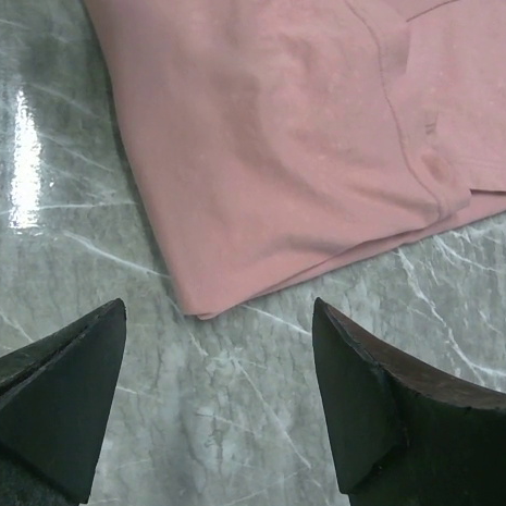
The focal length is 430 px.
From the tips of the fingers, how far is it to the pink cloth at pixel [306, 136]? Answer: Approximately 17.7 centimetres.
